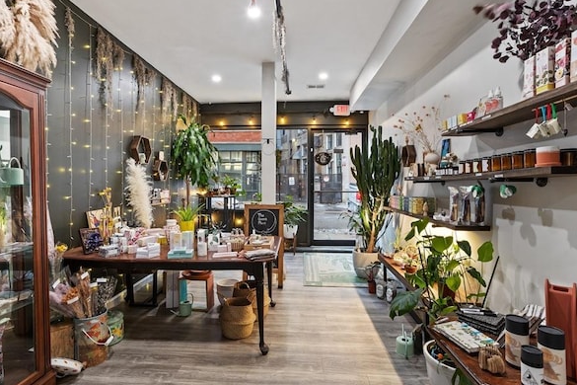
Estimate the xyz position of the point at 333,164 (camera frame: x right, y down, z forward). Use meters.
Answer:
(0.92, -0.57, 6.68)

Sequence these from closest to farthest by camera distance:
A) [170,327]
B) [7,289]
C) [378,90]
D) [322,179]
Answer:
[7,289] → [170,327] → [378,90] → [322,179]

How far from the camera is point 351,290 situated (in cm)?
416

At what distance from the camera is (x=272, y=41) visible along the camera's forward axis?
3684 millimetres

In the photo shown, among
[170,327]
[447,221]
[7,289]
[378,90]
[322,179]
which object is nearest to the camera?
[7,289]

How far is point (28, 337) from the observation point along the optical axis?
2011 mm

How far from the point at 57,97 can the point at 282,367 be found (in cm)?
286

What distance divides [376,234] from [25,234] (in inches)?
155

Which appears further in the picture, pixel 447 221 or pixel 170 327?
pixel 170 327

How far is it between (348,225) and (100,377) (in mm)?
5099

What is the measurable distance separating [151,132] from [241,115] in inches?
95.9

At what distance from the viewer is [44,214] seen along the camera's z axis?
209cm

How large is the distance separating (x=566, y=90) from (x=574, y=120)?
1.18 feet

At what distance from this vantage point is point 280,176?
6855 mm

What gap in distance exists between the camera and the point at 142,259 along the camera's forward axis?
264 cm

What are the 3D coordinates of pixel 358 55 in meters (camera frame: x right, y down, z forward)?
(0.88, -1.72, 4.11)

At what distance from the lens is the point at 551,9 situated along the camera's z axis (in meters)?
1.53

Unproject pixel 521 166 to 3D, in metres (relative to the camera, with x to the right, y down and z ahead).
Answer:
(1.18, -0.13, 1.70)

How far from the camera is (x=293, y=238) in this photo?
6.17 meters

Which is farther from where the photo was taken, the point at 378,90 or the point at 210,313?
the point at 378,90

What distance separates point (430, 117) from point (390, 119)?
1.70 m

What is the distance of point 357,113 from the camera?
6513 mm

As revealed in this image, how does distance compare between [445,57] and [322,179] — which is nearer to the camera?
[445,57]
